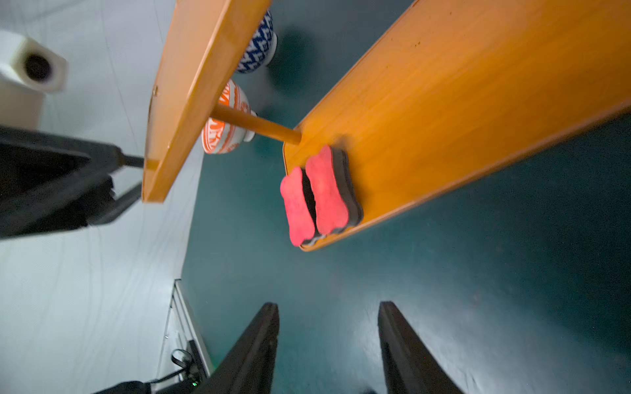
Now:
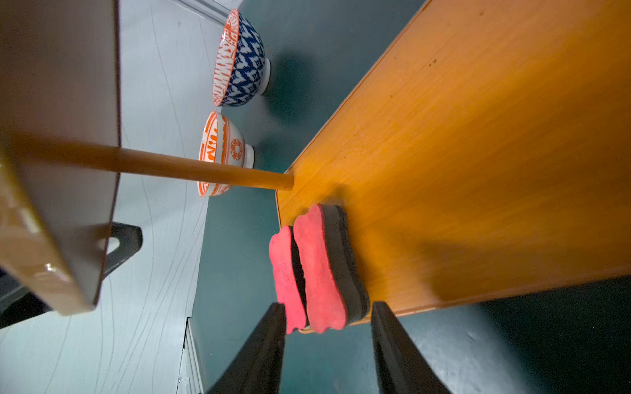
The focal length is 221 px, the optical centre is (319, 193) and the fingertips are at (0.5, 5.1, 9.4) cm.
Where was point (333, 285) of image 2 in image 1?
[340, 198]
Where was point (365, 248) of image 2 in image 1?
[361, 177]
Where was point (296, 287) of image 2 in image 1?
[307, 209]
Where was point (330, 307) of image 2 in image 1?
[336, 214]
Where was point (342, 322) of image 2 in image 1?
[345, 221]
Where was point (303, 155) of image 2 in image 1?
[311, 113]
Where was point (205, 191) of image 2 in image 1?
[212, 149]
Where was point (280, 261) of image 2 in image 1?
[291, 195]
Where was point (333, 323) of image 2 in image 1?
[338, 224]
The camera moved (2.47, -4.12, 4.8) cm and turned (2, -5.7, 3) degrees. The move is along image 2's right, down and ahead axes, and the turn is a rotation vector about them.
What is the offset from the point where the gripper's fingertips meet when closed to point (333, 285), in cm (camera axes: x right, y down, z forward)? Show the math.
In image 1: (340, 198)
Lens distortion: small
Corrected for the turn = (340, 198) rotated by (-2, 5.7, -3) degrees = (363, 204)
Disparity in y = 204 − 285 = -81 px
Pixels from centre = 204 − 193 = 11 px
Depth = (focal length × move down − pixels from centre × move ahead) ÷ disparity = (221 × (-4.12) − 11 × 4.8) ÷ (-81) = (-910.52 − 52.8) ÷ (-81) = -963.32 ÷ (-81) = 11.9 cm
Right of the camera ≈ 0.8 cm
Down from the camera ≈ 4.6 cm
From the fingertips = (right, down, depth) − fingertips = (0.8, 4.6, 11.9) − (0.5, 5.1, 9.4) = (0.3, -0.5, 2.5) cm
Between the fingers? no
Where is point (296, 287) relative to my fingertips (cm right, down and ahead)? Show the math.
In image 1: (307, 209)
Lens distortion: small
Corrected for the turn = (307, 209) rotated by (-2, 5.7, -3) degrees = (330, 217)
Disparity in y = 217 − 287 = -70 px
Pixels from centre = 217 − 193 = 24 px
Depth = (focal length × move down − pixels from centre × move ahead) ÷ disparity = (221 × (-4.12) − 24 × 4.8) ÷ (-70) = (-910.52 − 115.2) ÷ (-70) = -1025.72 ÷ (-70) = 14.7 cm
Right of the camera ≈ -1.5 cm
Down from the camera ≈ 5.8 cm
From the fingertips = (right, down, depth) − fingertips = (-1.5, 5.8, 14.7) − (0.5, 5.1, 9.4) = (-2.0, 0.7, 5.3) cm
Between the fingers? no
